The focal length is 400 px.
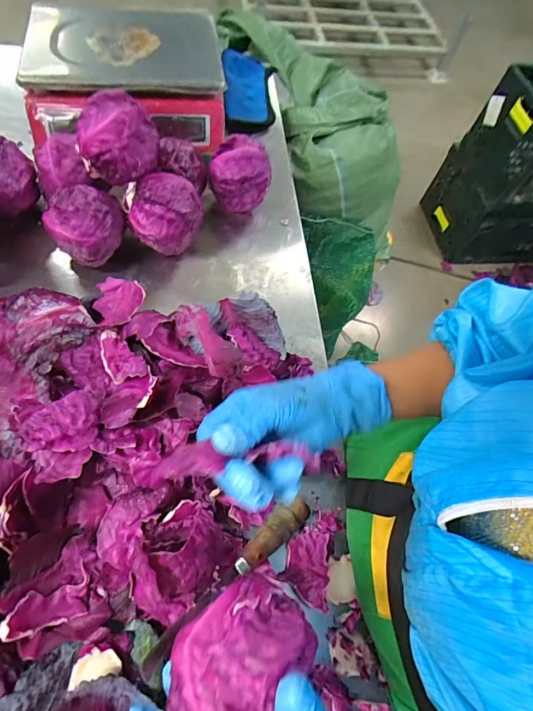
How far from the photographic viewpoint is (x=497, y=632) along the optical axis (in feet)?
0.635

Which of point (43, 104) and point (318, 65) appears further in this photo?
point (318, 65)

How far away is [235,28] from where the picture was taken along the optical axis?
40.23 inches

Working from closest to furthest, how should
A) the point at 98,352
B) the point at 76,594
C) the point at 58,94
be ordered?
1. the point at 76,594
2. the point at 98,352
3. the point at 58,94

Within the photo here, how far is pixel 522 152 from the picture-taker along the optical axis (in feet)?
4.978

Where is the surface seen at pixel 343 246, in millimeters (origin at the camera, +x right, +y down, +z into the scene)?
(197, -283, 1080)

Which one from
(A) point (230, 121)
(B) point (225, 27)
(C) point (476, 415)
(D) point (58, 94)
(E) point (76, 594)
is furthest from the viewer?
(B) point (225, 27)

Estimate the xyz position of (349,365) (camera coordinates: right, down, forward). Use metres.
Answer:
(0.065, 0.009, 0.331)

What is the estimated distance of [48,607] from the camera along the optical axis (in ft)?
1.046

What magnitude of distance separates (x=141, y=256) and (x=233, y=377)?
294 millimetres

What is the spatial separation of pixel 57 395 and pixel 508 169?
1.758m

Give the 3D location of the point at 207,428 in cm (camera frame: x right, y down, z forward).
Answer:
(-4.4, 5.4, 28.8)

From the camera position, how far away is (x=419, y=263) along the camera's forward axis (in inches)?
68.97

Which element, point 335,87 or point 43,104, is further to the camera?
point 335,87

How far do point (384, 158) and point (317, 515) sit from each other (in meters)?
0.855

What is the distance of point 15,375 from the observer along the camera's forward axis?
394 millimetres

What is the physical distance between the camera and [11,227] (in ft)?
1.762

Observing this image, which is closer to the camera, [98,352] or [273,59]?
[98,352]

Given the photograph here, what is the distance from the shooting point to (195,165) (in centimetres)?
56.8

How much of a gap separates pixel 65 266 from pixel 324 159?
1.945 feet

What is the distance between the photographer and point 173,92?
0.596m

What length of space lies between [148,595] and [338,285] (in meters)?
0.898

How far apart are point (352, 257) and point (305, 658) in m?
1.000
